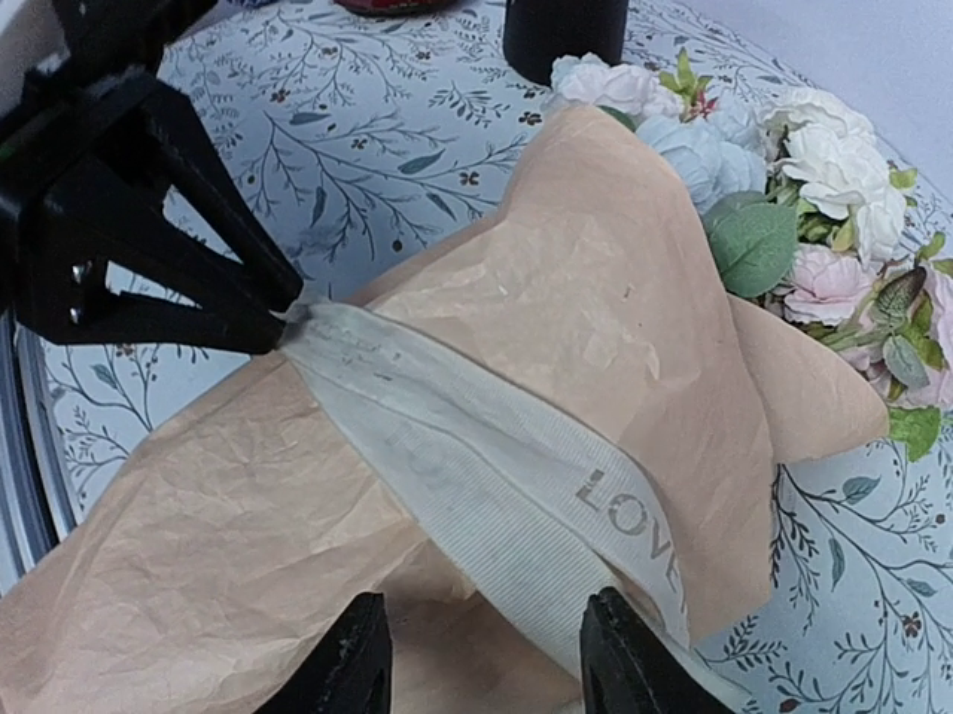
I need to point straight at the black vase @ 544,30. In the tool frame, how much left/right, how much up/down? Right by 4.7 centimetres, up by 16.6 centimetres.
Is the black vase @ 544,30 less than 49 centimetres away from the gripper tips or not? Yes.
